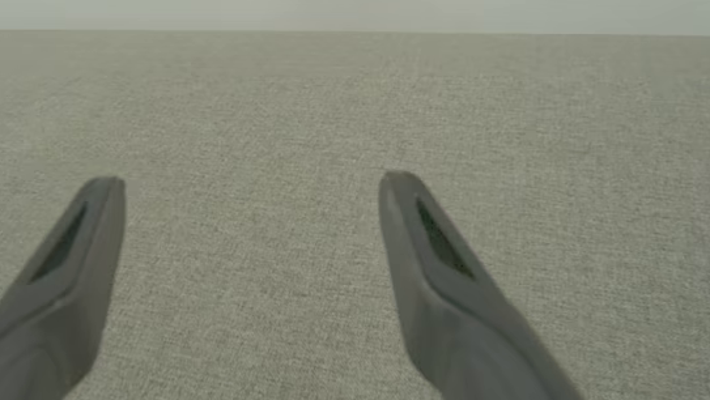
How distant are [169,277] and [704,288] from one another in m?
0.185

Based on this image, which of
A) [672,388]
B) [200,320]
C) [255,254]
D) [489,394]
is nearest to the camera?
[489,394]

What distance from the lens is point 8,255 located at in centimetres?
25.8

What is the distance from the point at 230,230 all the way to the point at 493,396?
19.5 centimetres

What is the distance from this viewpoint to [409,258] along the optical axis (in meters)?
0.097

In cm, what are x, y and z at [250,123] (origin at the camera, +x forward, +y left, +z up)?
(32.6, 5.5, 4.0)

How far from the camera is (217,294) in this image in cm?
23.3

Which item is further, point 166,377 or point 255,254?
point 255,254

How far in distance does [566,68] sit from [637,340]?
0.190 m

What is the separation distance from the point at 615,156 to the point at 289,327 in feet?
0.519

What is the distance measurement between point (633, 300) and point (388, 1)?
0.427m

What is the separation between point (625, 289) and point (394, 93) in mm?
163

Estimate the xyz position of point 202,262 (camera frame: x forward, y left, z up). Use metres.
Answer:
(0.247, 0.060, -0.024)

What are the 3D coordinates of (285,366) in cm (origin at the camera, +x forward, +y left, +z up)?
(20.9, 2.3, -5.4)

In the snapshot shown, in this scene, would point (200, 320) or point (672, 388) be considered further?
point (200, 320)

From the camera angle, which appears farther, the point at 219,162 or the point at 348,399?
the point at 219,162

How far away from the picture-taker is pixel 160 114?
0.342 metres

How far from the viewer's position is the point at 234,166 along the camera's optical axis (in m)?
0.294

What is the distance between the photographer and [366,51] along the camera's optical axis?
39.9cm

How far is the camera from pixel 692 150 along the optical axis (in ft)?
0.932

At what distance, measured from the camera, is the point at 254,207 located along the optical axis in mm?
270

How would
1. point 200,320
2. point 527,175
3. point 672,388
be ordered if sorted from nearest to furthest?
1. point 672,388
2. point 200,320
3. point 527,175

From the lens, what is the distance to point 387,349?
0.211 meters
